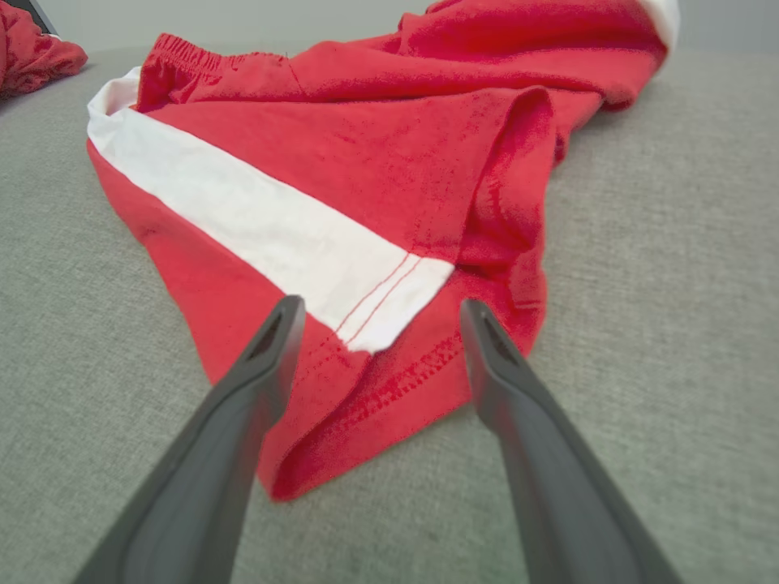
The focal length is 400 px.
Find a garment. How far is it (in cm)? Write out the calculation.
Position in the image: (324, 175)
Edge pixels: (174, 297), (677, 23)
Size in pixels = sqrt((677 - 174)^2 + (297 - 23)^2) = 573 px
True size: about 24.0 cm
Depth = focal length * true size / size in pixels = 400 * 24.0 / 573 = 16.8 cm
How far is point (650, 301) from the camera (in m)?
0.121
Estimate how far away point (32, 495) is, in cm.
11.6
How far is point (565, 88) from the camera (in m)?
0.159
